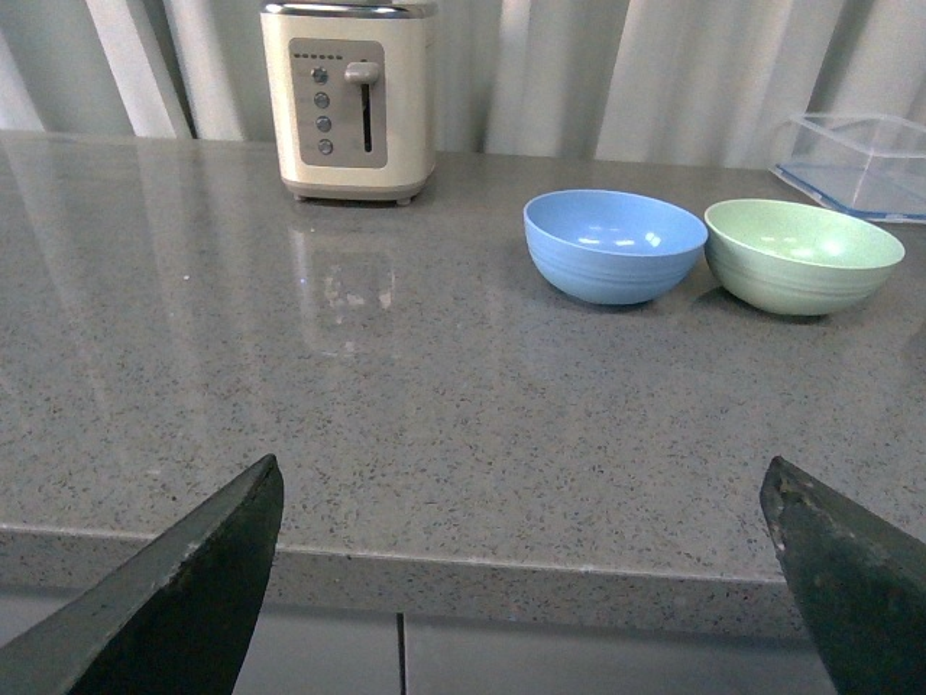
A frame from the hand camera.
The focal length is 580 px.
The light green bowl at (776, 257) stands 0.06 meters high.
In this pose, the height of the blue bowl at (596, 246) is 0.06 meters.
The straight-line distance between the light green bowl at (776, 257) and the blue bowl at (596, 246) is 0.14 meters.
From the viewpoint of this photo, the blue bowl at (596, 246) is 0.47 meters away.
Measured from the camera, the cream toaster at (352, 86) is 0.51 meters away.
